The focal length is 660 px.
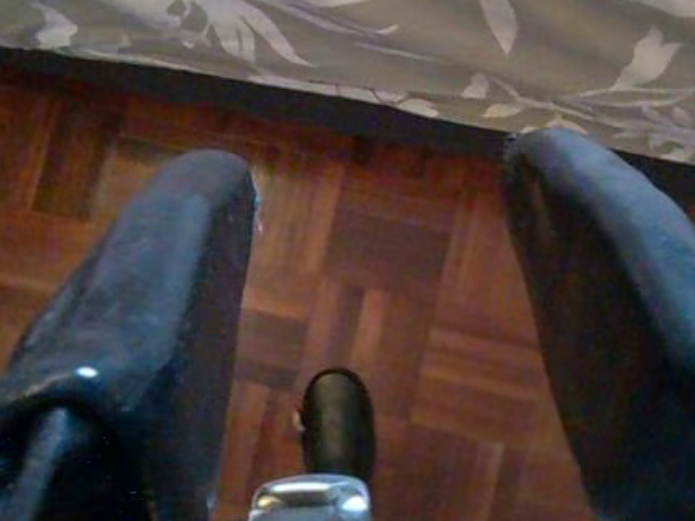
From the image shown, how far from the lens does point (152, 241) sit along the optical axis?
66mm

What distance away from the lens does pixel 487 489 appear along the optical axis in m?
0.691

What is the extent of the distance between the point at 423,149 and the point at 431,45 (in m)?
0.293

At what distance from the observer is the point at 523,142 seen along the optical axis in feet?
0.303

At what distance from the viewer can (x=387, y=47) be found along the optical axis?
1.359ft

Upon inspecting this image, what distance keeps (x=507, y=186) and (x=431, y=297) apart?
60.2 centimetres

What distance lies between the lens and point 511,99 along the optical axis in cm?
44.3

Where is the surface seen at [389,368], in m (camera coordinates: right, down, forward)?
(0.045, 0.116, 0.698)

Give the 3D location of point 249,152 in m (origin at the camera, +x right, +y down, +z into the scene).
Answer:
(-0.106, -0.116, 0.705)

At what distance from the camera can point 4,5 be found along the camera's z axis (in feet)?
1.502

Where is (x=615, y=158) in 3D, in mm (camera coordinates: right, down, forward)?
(33, -12, 78)

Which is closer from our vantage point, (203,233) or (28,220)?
(203,233)

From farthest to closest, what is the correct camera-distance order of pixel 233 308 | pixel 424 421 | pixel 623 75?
pixel 424 421
pixel 623 75
pixel 233 308

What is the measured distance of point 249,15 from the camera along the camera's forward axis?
410 mm

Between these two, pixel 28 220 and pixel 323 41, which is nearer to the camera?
pixel 323 41

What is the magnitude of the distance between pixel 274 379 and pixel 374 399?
0.110 m

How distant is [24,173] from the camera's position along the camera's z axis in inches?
28.42

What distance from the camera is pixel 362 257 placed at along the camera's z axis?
70.0 centimetres

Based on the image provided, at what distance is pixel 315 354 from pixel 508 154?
620 mm

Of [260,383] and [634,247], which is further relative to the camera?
[260,383]

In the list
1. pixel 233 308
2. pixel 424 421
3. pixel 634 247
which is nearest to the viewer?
pixel 634 247

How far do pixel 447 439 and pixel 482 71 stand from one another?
419mm

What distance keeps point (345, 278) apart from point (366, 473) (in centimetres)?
20.3
